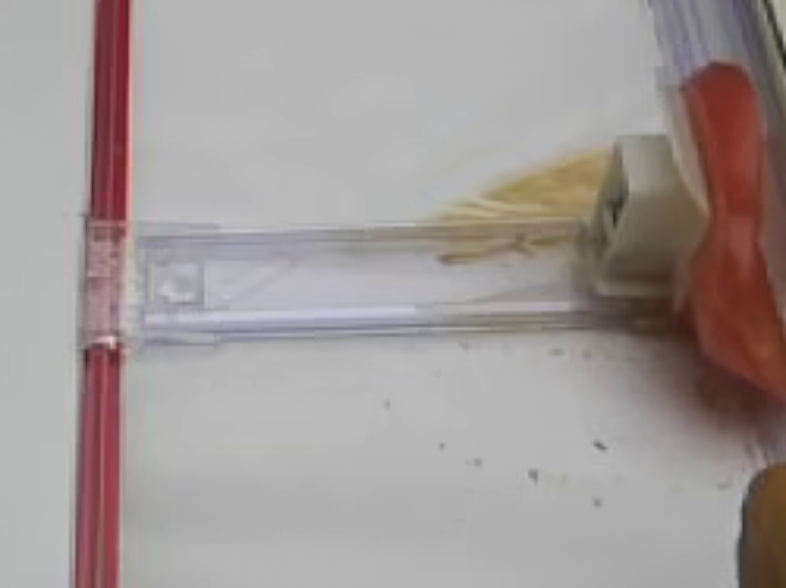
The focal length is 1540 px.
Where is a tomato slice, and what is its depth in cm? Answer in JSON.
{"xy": [740, 271], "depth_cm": 35.1}
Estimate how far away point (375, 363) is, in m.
0.395
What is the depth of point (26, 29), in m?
0.466
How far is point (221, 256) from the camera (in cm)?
41.6
